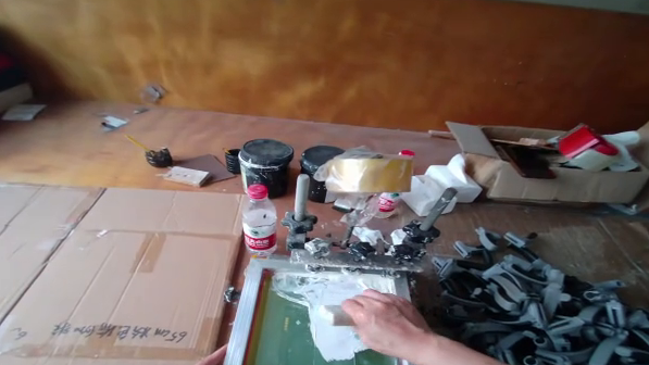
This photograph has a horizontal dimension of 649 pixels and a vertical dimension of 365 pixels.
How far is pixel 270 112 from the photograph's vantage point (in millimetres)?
1273

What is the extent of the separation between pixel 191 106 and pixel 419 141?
806 mm

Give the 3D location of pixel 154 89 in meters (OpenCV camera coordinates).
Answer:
(-0.561, -0.395, 1.201)

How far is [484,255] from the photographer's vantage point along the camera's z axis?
0.728 metres

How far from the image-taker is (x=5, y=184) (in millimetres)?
767

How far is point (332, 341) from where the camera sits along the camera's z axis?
1.351 feet

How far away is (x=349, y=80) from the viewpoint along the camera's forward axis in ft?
3.886

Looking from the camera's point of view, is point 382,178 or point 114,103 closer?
point 382,178

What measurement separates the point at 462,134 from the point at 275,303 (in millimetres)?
719

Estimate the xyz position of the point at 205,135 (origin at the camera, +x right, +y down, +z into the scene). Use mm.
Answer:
(-365, -185, 1083)

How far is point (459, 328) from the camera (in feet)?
1.745

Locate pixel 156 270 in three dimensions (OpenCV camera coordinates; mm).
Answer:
(-314, 217, 593)

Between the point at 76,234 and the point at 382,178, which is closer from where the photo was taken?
the point at 382,178

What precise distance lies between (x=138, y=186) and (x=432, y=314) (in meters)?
0.772

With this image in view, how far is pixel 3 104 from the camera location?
41.69 inches

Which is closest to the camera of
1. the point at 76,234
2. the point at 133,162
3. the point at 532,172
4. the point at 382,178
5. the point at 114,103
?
the point at 382,178

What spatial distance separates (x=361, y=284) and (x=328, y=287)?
54 mm

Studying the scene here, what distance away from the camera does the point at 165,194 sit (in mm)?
813

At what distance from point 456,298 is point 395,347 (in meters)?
0.290

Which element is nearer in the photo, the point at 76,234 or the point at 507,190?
the point at 76,234

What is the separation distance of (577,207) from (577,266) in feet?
0.894

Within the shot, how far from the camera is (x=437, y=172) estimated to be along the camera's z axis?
3.112 ft

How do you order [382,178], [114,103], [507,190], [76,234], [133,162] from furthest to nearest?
[114,103] > [133,162] > [507,190] > [76,234] > [382,178]
